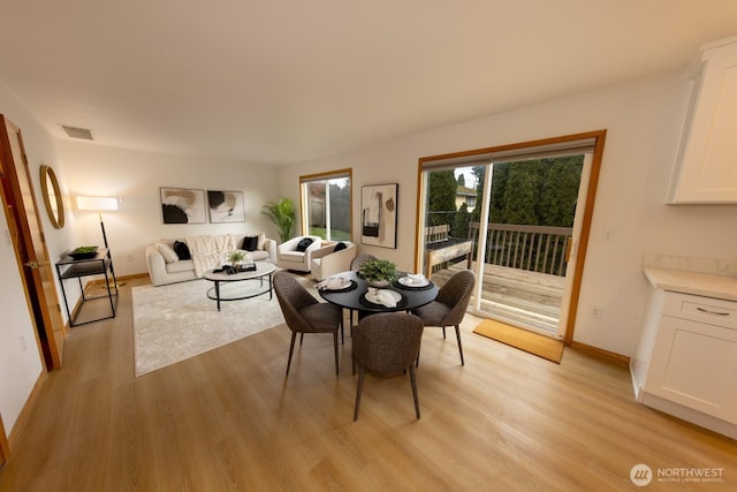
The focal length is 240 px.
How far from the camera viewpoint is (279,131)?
3406 mm

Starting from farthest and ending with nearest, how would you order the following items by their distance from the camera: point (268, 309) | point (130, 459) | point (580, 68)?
point (268, 309) > point (580, 68) > point (130, 459)

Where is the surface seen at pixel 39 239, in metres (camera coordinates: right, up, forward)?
(-3.06, 0.06, 2.28)

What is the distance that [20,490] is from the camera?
48.5 inches

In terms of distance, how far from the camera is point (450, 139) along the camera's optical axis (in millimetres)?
3102

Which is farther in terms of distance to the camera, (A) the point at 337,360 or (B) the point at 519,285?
(B) the point at 519,285

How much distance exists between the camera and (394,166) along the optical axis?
12.3ft

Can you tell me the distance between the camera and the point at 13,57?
1707 mm

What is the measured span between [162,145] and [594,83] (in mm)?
5830

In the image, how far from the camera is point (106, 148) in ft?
13.8

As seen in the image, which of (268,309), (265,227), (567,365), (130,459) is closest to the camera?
(130,459)

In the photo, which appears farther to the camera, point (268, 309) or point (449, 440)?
point (268, 309)

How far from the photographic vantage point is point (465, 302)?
6.85 feet

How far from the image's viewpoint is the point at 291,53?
168cm

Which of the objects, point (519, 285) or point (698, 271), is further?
point (519, 285)

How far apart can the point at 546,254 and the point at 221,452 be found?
14.0 feet

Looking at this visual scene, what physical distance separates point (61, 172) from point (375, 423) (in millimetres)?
5692

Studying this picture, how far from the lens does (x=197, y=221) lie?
5.23 meters

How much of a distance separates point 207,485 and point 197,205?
526cm

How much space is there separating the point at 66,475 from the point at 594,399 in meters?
3.36

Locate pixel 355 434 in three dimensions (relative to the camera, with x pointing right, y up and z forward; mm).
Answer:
(-84, -1196, 1552)

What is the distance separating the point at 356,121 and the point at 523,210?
265cm

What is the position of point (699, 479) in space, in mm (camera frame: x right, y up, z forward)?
(1785, -1260, 1320)
